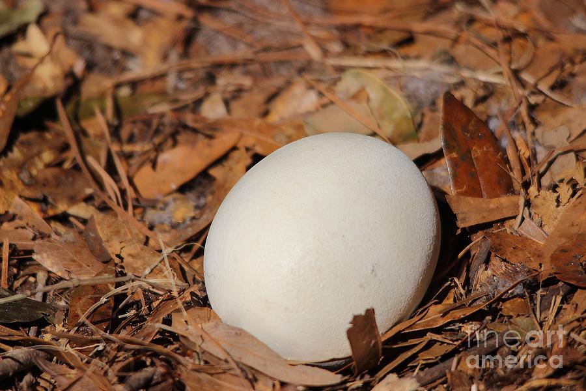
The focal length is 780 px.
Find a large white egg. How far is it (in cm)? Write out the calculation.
Location: (323, 244)
Edge pixels: (217, 313), (422, 178)
Size in the image = √((422 − 217)² + (313 − 178)²) = 245 px
Physical size ≈ 6.9 cm
Distance = focal length × physical size / size in the image = 780 × 6.9 / 245 = 22.0 cm
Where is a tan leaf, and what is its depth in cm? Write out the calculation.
Location: (258, 356)
Edge pixels: (189, 328), (336, 383)
Size in the image = √((336 − 189)² + (383 − 328)²) = 157 px
Physical size ≈ 4.4 cm
Distance = focal length × physical size / size in the image = 780 × 4.4 / 157 = 21.9 cm
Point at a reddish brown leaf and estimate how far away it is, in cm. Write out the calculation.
Location: (472, 153)
Edge pixels: (445, 93), (491, 197)
Size in the image = √((491 − 445)² + (197 − 93)²) = 114 px
Physical size ≈ 3.7 cm
Distance = focal length × physical size / size in the image = 780 × 3.7 / 114 = 25.3 cm
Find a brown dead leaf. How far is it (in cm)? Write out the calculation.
Location: (181, 163)
Edge pixels: (137, 188), (239, 133)
Size in the image = √((239 − 137)² + (188 − 133)²) = 116 px
Physical size ≈ 4.3 cm
Distance = focal length × physical size / size in the image = 780 × 4.3 / 116 = 28.9 cm
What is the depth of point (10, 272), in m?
0.258
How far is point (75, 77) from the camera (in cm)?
33.1
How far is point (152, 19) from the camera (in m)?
0.351
